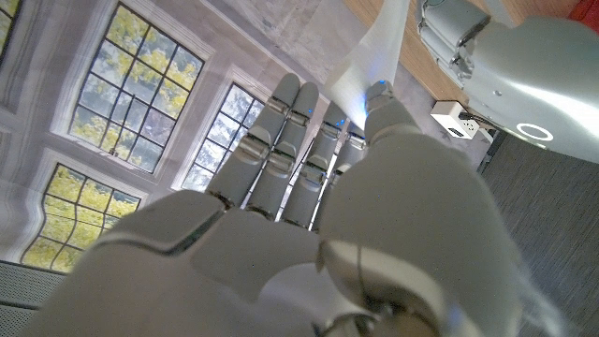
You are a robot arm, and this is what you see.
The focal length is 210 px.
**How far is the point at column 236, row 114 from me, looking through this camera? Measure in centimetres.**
approximately 49.3 cm

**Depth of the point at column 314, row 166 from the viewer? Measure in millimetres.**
approximately 125 mm

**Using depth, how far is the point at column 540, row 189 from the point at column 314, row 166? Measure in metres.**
approximately 1.962 m

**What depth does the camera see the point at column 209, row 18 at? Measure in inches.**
approximately 17.0 in

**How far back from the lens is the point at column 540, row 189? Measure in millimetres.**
approximately 1350 mm

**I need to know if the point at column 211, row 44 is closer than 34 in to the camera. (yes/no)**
yes

